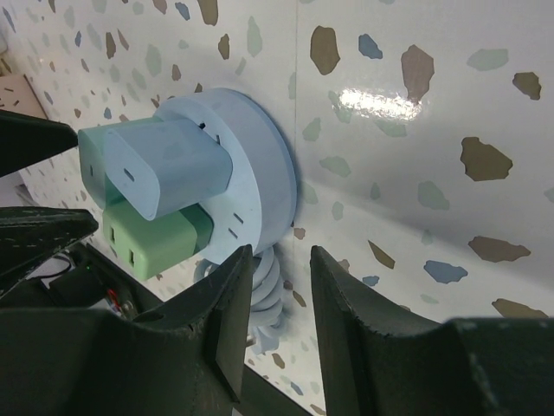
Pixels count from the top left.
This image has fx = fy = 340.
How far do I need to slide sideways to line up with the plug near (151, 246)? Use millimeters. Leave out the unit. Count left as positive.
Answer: +64
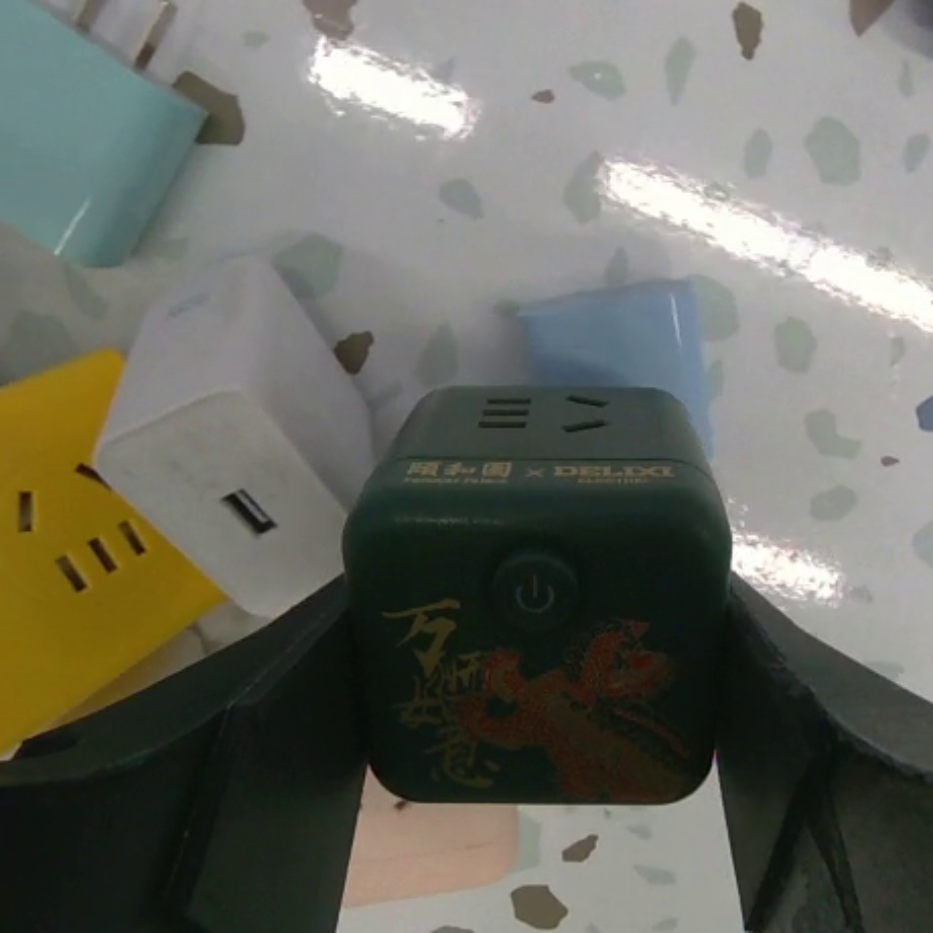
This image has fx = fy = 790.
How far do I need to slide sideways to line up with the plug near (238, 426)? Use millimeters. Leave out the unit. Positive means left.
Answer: +53
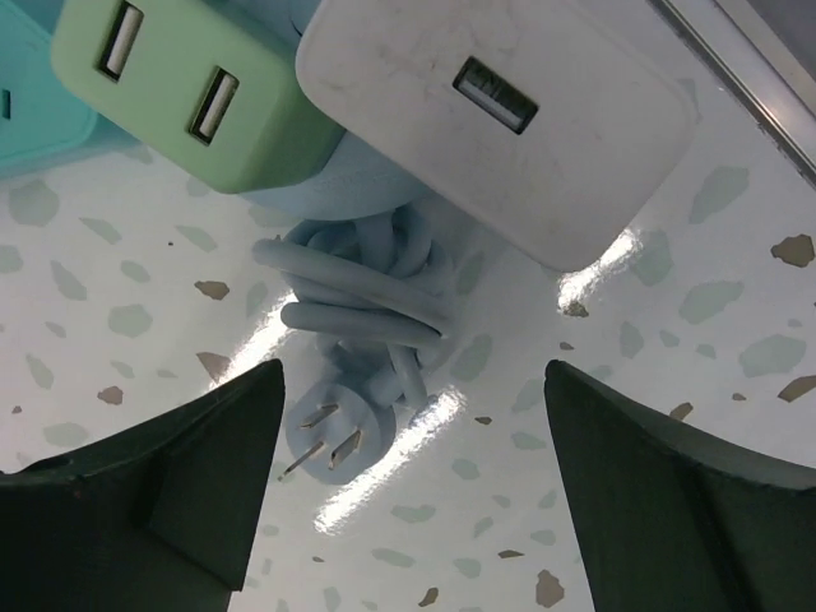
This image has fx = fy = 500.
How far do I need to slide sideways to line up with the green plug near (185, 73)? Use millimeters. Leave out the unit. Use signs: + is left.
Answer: +38
